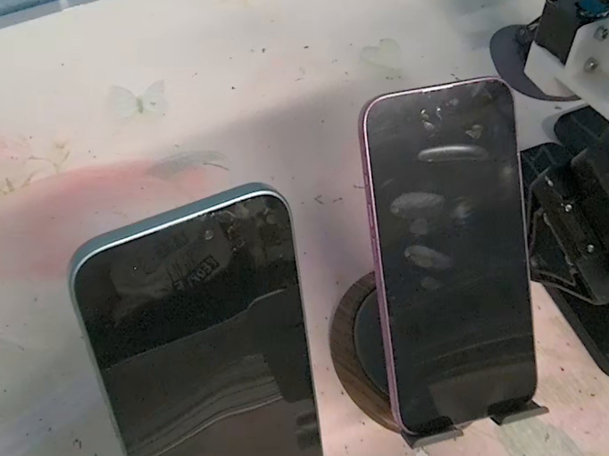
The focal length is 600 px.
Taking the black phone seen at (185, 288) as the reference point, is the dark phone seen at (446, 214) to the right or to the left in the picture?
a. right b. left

a.

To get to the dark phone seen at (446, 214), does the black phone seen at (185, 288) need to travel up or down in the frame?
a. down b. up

b.

